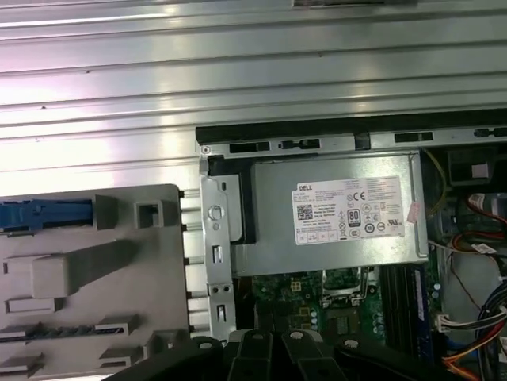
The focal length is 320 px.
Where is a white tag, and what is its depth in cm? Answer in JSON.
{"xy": [337, 210], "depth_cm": 21.8}
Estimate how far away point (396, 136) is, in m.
0.21
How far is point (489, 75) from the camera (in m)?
0.39
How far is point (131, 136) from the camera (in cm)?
37.8
